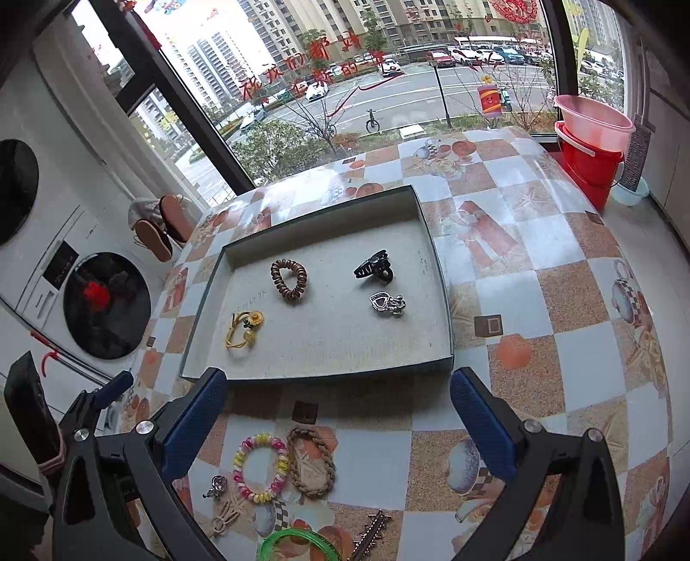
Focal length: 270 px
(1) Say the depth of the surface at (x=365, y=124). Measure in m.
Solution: 1.010
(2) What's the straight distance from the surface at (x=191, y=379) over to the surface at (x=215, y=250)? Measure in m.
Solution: 0.277
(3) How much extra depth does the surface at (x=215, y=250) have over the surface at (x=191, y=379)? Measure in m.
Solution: 0.204
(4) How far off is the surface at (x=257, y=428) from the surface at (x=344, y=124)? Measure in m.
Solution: 1.198
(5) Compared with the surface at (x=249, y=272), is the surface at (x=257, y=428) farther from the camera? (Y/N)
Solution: N
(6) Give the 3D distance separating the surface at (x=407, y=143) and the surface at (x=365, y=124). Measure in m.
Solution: 0.771
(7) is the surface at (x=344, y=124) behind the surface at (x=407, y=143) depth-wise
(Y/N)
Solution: Y
